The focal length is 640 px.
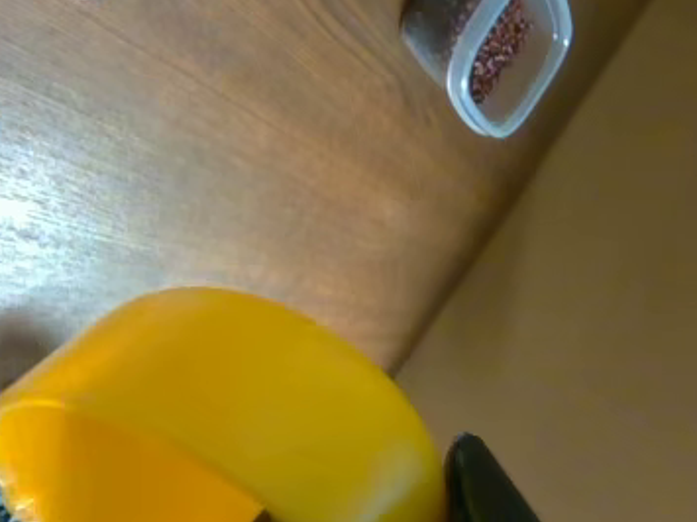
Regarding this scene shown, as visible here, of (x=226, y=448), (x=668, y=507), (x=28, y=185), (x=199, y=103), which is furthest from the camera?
(x=668, y=507)

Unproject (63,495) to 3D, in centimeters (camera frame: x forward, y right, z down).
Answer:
(11.3, -4.7, 3.9)

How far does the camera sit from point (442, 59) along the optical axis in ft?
1.44

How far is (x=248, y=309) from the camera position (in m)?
0.09

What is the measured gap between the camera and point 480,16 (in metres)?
0.41

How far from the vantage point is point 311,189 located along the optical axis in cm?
50.8

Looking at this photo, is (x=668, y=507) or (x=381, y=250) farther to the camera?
(x=668, y=507)

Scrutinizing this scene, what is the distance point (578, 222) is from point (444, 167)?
29.4 centimetres

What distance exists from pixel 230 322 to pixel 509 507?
0.133ft

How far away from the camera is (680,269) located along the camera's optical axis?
0.79 meters

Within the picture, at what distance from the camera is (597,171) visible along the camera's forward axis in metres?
0.85

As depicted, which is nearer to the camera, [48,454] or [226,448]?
[226,448]

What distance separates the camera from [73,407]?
7.5 centimetres

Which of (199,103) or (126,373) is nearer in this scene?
(126,373)

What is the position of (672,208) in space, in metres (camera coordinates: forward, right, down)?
(0.804, 0.430, -0.069)

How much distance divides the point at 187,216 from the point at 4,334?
0.12 metres

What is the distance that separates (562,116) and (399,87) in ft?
1.40

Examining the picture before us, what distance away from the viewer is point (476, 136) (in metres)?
0.68

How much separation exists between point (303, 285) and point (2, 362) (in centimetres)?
26.1

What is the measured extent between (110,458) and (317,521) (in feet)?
0.21

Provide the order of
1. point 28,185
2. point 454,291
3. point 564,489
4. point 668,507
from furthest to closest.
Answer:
1. point 454,291
2. point 564,489
3. point 668,507
4. point 28,185

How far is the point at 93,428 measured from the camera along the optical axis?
115 mm

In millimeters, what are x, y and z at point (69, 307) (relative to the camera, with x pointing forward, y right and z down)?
(397, -164, 27)
